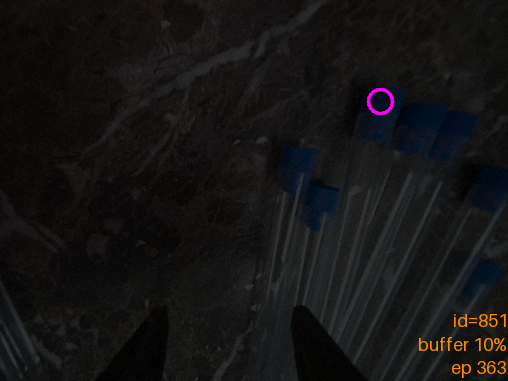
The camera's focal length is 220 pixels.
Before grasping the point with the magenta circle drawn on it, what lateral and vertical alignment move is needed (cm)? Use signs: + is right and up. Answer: (6.6, 7.7)
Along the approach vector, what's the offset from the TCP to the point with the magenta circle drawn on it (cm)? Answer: 3.8
